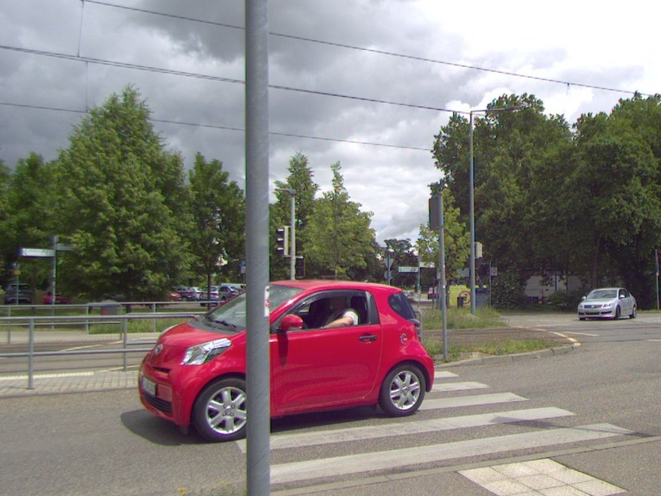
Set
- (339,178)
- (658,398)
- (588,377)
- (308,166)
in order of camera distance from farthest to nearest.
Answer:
1. (308,166)
2. (339,178)
3. (588,377)
4. (658,398)

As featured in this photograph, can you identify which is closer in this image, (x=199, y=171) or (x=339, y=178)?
(x=339, y=178)

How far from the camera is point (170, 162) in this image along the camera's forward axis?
28043 millimetres

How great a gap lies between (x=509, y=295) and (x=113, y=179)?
29.5 m

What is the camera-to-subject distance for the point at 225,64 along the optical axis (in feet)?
7.18

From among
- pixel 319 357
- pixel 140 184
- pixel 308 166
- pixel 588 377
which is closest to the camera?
pixel 319 357

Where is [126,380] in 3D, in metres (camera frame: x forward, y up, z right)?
(8.86, -1.70, -2.65)

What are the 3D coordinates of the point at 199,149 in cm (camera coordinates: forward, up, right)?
(3916, 552, -753)

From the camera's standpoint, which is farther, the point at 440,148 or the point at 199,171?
the point at 440,148

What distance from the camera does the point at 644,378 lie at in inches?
347

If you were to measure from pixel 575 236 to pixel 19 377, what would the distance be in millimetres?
45886

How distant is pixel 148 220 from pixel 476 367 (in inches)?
769

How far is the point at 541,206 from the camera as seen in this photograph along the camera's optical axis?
1671 inches

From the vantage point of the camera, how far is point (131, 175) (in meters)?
25.9

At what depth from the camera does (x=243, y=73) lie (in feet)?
7.00

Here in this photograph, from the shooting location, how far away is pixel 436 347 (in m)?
7.14

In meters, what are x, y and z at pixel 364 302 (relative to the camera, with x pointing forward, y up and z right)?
(7.91, -0.65, 0.44)

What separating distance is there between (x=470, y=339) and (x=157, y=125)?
20172 millimetres

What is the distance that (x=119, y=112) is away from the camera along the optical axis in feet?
90.6

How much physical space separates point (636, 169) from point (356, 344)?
4076 cm

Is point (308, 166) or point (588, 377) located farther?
point (308, 166)

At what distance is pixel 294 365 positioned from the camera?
6550 mm

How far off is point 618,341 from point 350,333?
9.55m
